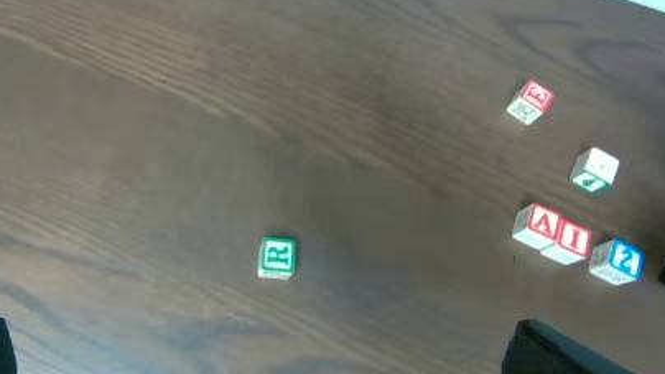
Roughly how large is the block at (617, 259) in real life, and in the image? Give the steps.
Physical size ~ 4.0 cm
Endpoints: (607, 281), (626, 243)
Apparent size = sqrt((626 - 607)**2 + (281 - 243)**2) = 42 px
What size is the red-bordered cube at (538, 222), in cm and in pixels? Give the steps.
Physical size ~ 3.8 cm
Endpoints: (530, 244), (544, 207)
Apparent size = sqrt((544 - 530)**2 + (244 - 207)**2) = 40 px
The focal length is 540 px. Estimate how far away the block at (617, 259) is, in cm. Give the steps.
Distance = focal length * physical size / apparent size = 540 * 4.0 / 42 = 51.4 cm
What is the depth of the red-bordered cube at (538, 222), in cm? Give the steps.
Distance = focal length * physical size / apparent size = 540 * 3.8 / 40 = 51.3 cm
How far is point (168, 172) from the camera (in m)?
0.529
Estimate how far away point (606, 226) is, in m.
0.541
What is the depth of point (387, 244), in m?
0.516
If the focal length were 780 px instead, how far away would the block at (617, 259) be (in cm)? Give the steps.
Distance = focal length * physical size / apparent size = 780 * 4.0 / 42 = 74.3 cm
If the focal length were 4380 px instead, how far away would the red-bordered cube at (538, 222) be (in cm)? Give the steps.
Distance = focal length * physical size / apparent size = 4380 * 3.8 / 40 = 416.1 cm
